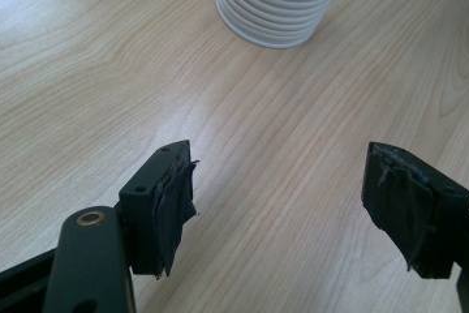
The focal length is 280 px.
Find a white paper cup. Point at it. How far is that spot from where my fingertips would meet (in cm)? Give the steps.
Where the fingertips would meet: at (274, 175), depth ≈ 11.4 cm
White paper cup: at (275, 22), depth ≈ 16.3 cm
Forward = object depth - fingertip depth = 16.3 - 11.4 = 4.9 cm
Right of the fingertips ≈ 0.5 cm
Down from the fingertips ≈ -8.5 cm
Total distance = sqrt(forward^2 + right^2 + down^2) = sqrt(4.9^2 + 0.5^2 + (-8.5)^2) = 9.8 cm
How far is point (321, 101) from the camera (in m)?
0.175
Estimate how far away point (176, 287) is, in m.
0.123
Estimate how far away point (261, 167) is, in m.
0.151
